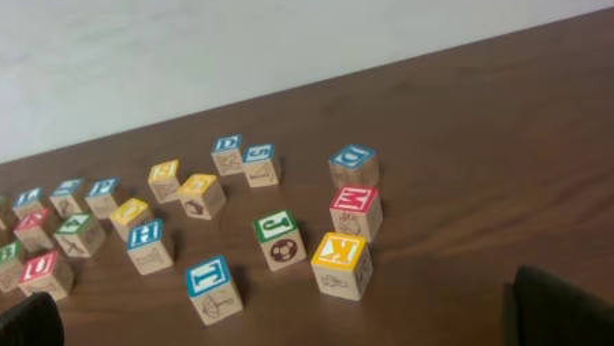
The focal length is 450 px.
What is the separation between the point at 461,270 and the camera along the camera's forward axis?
0.305m

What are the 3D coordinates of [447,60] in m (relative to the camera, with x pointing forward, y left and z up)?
(0.573, -0.177, 0.143)

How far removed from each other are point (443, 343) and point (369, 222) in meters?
0.100

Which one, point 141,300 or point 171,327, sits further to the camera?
point 141,300

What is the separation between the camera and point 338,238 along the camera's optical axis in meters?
0.312

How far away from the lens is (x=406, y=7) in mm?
564

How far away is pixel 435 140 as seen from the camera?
0.436 m

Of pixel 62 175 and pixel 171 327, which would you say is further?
pixel 62 175

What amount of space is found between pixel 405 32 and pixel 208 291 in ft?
1.415

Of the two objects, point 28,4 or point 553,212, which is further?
point 28,4

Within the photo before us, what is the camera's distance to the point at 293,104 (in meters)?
0.576

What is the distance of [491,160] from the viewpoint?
0.391 m

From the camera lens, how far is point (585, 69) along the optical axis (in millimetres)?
476

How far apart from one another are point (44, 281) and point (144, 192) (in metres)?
0.151

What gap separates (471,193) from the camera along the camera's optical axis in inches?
14.31

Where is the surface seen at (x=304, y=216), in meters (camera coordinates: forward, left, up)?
(0.386, 0.003, -0.037)

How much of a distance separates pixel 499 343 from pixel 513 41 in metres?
0.434

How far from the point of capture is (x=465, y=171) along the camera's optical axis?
0.387m

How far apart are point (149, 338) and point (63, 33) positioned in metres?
0.442

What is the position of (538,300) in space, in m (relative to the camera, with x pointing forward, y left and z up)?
(0.088, -0.044, -0.024)

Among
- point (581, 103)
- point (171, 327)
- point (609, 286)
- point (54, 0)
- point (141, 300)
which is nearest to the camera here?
point (609, 286)

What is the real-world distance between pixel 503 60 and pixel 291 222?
1.167ft

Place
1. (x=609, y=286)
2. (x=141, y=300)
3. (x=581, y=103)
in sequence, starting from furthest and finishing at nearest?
(x=581, y=103) → (x=141, y=300) → (x=609, y=286)
